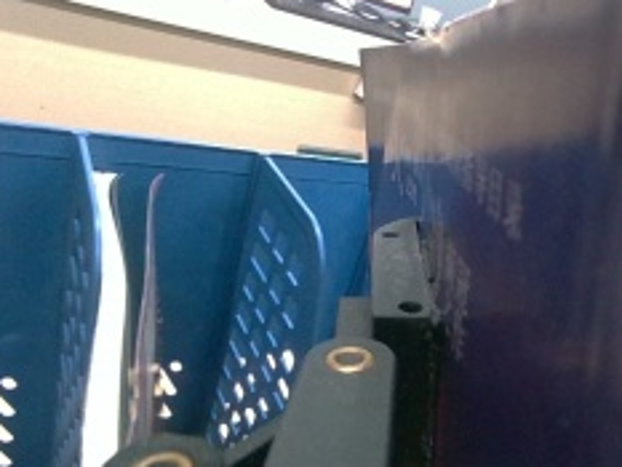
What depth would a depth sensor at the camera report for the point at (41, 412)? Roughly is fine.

32 cm.

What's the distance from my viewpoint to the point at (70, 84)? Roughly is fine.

140 cm.

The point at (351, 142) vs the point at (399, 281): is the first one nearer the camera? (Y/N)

N.

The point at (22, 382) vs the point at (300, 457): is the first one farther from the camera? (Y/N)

Y.

